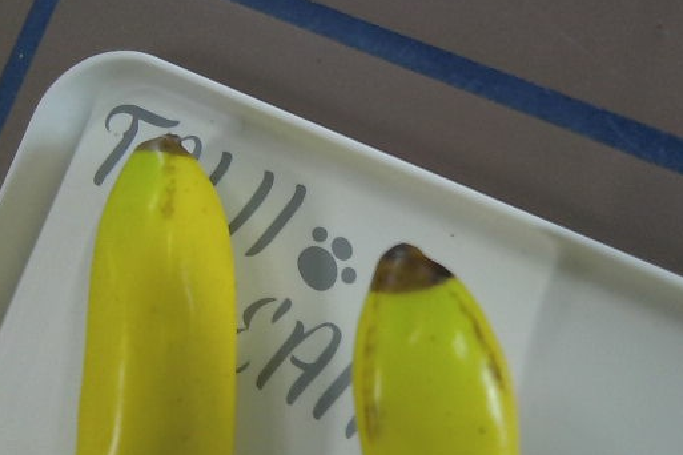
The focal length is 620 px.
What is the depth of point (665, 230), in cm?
17.8
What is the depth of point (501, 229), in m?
0.184
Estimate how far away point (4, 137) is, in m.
0.227
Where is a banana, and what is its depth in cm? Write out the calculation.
Pixel: (434, 402)
Endpoints: (352, 378), (508, 370)
Apparent size = √((508 − 352)² + (378 − 370)²) = 156 px
Actual size ≈ 3.4 cm
Depth = focal length × actual size / apparent size = 620 × 3.4 / 156 = 13.5 cm
